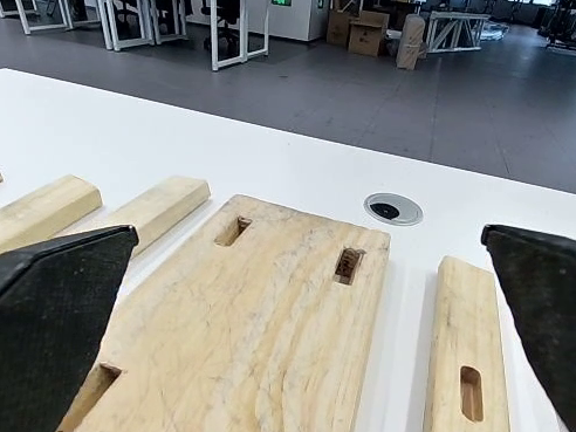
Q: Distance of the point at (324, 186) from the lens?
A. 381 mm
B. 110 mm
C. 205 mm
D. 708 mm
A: A
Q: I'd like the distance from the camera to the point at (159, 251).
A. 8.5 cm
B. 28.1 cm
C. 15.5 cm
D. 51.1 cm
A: B
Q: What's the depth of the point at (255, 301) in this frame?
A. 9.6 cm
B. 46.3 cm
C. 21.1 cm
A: C
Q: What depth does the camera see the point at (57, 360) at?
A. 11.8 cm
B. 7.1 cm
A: B
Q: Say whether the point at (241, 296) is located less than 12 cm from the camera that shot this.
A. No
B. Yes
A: A
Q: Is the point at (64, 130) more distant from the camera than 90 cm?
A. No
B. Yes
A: A
